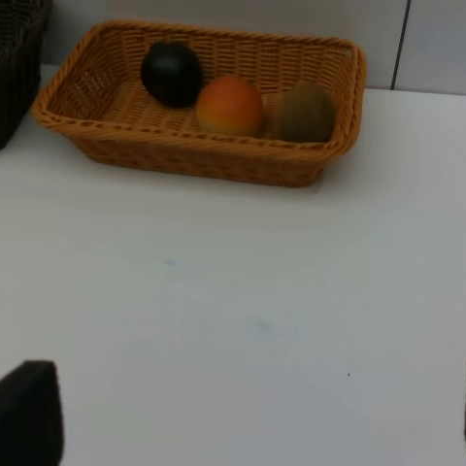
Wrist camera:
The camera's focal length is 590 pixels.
What's the camera's distance to the orange-tan basket?
A) 295 mm B) 1301 mm C) 619 mm
C)
length the orange-tan basket please
A) 292 mm B) 163 mm C) 522 mm D) 91 mm
A)
